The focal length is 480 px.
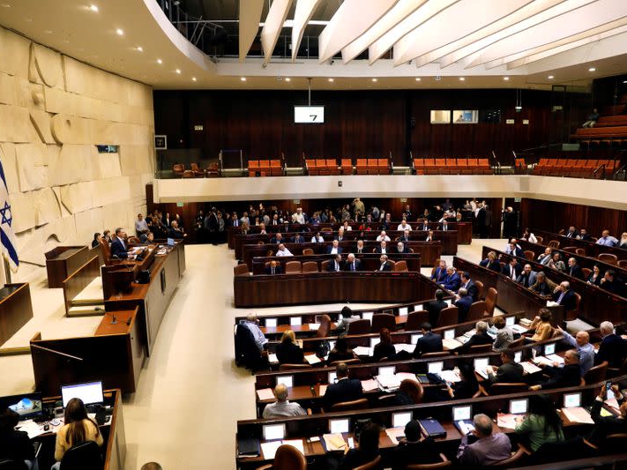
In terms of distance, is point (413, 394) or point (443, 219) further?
point (443, 219)

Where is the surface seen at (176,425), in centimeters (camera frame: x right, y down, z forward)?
(-175, 244, 616)

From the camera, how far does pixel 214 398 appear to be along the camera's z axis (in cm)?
686

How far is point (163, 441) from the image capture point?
581cm

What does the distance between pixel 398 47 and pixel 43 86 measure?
9218mm

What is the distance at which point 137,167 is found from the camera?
1798cm

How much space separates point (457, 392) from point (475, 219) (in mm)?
14241

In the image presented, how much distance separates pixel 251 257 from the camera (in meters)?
13.8

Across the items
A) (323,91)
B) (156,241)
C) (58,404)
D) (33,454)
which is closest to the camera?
(33,454)

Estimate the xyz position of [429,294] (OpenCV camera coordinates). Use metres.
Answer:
(2.47, 1.25, 10.17)

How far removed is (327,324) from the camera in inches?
300

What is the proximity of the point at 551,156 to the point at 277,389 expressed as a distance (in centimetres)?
1802

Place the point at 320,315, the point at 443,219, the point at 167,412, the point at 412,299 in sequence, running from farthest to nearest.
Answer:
the point at 443,219 → the point at 412,299 → the point at 320,315 → the point at 167,412

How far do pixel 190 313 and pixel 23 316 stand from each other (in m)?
3.11

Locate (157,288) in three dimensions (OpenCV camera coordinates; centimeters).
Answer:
(-308, 106, 948)

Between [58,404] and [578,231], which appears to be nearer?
[58,404]

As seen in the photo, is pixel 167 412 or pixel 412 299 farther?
pixel 412 299

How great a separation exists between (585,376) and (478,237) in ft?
45.6

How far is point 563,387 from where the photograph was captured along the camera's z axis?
5.38 metres

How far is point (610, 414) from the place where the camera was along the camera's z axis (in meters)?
4.96

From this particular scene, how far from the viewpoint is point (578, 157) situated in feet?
57.3

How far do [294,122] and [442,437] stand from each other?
18.7m

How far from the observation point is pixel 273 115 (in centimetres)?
2170
